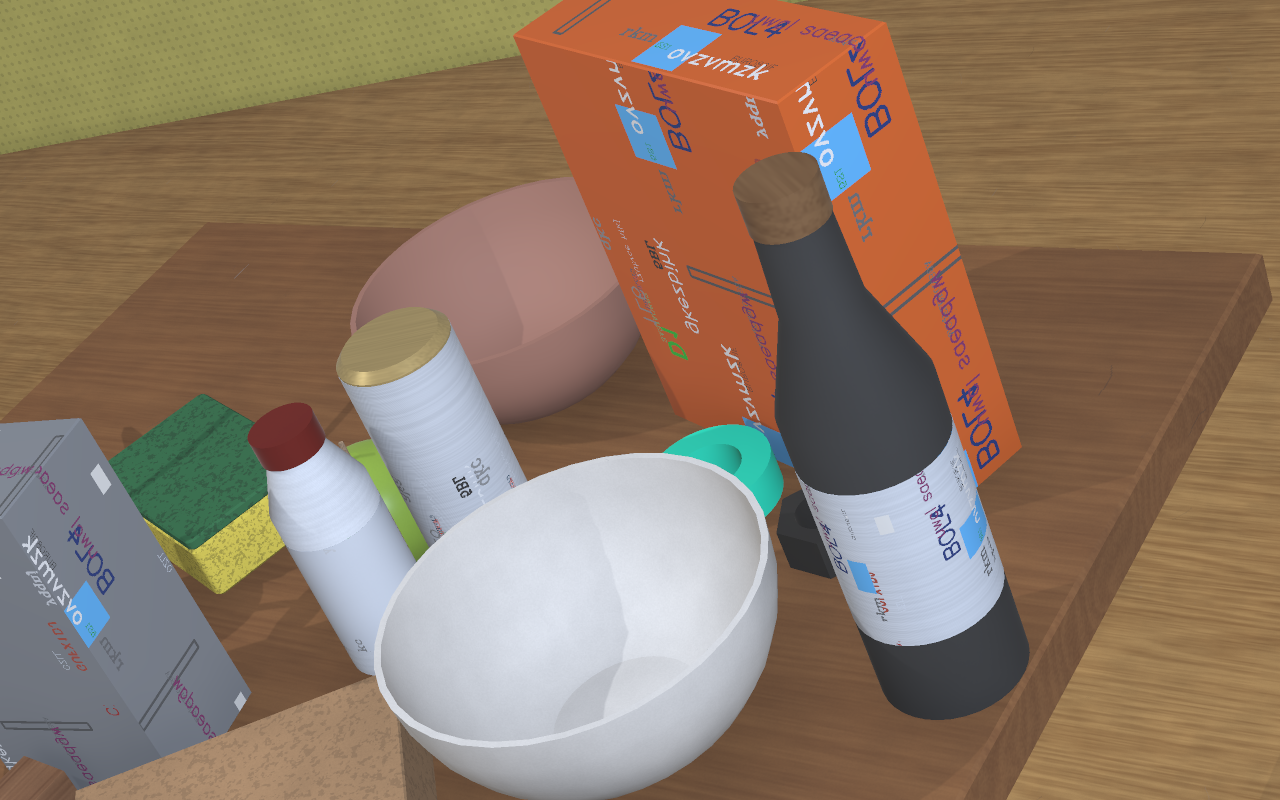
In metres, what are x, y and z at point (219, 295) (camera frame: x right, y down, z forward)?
(-0.255, -0.063, 1.330)

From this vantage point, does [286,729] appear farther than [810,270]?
Yes

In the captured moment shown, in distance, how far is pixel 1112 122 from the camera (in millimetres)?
2860

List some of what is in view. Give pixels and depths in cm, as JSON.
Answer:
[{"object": "bowl", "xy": [585, 628], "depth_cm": 93.4}]

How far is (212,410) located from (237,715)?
209 millimetres

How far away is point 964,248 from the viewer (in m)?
1.09

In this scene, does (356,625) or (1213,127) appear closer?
(356,625)

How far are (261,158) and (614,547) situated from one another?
2.88 meters

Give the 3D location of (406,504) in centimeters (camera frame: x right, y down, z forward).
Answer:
(-10.4, 4.7, 97.6)

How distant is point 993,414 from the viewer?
0.93m

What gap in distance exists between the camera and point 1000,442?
0.94 meters

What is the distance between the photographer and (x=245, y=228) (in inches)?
54.78

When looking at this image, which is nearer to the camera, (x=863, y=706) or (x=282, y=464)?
(x=863, y=706)

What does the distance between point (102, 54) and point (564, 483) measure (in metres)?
3.20

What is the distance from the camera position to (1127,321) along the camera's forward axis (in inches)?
39.16

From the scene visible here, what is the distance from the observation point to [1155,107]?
285.3 cm

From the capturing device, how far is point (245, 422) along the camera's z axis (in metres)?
1.12

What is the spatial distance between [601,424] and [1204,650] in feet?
3.78
